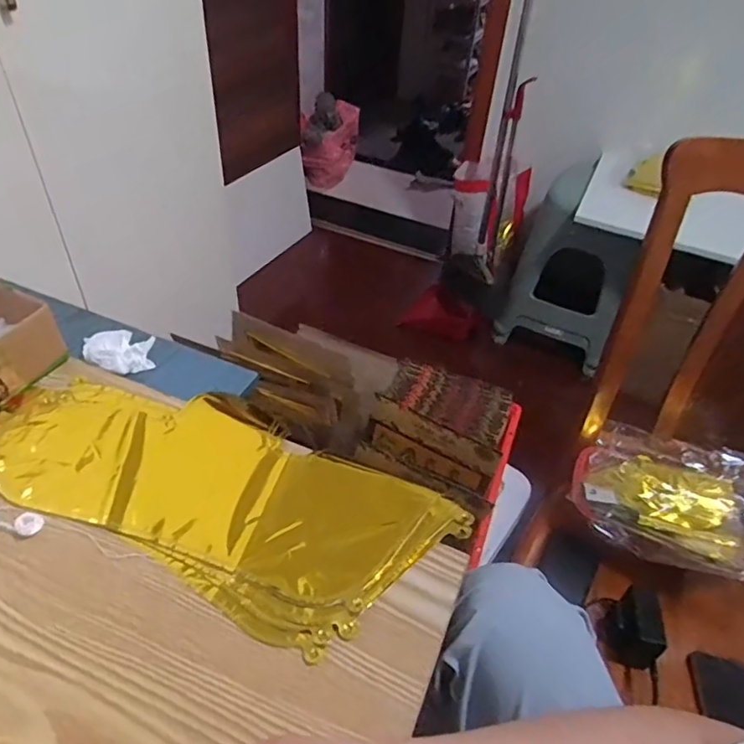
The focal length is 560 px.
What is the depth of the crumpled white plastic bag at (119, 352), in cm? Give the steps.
Opposite edges: (82, 349), (150, 349)
Real size ≈ 7.7 cm
Size in pixels = 150 - 82 = 68 px
Depth = focal length · real size / size in pixels = 560 · 7.7 / 68 = 63.4 cm
